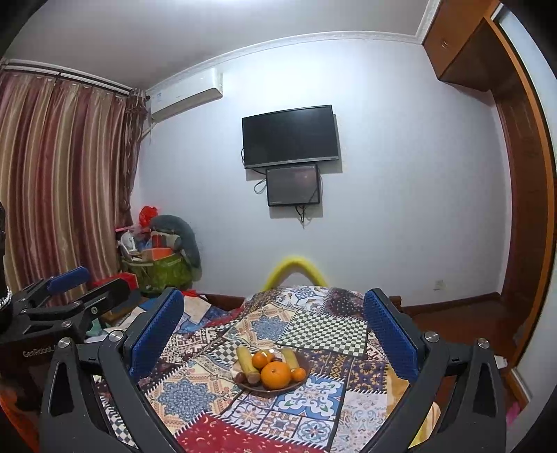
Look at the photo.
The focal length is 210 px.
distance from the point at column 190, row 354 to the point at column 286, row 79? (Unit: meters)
About 1.935 meters.
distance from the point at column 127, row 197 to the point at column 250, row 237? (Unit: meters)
About 1.413 meters.
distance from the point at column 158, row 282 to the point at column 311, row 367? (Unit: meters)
About 1.512 meters.
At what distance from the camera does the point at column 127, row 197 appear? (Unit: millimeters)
Maybe 1890 millimeters.
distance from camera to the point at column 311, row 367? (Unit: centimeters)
46.9 centimeters from the camera.
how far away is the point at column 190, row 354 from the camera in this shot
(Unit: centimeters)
It's 50.7 centimeters away.
